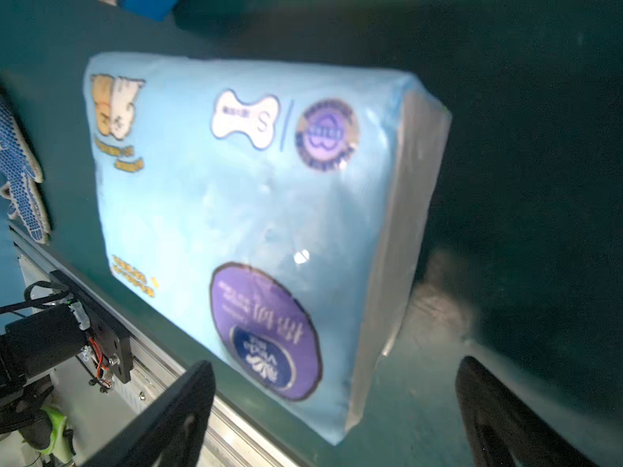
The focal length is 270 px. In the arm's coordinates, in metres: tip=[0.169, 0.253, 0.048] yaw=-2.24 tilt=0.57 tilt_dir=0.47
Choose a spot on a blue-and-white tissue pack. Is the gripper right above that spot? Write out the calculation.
Blue-and-white tissue pack: pixel (267, 169)
Where the gripper would land: (331, 377)
Gap right in the picture ≈ -0.007 m
Gap up in the picture ≈ 0.068 m
Picture right, in the arm's axes = (cos(yaw), sin(yaw)) = (cos(-2.24), sin(-2.24)) = (-0.620, -0.784)
Picture up, in the arm's axes = (-sin(yaw), cos(yaw)) = (0.784, -0.620)
Move = gap right · picture right + gap up · picture up = -0.007 · (-0.620, -0.784) + 0.068 · (0.784, -0.620) = (0.058, -0.037) m
New position = tip + move = (0.169, 0.253) + (0.058, -0.037) = (0.227, 0.216) m
Distance to move = √(0.058² + (-0.037)²) = 0.069 m
Lined up (within 0.02 m)? 0.069 ≥ 0.02, so no
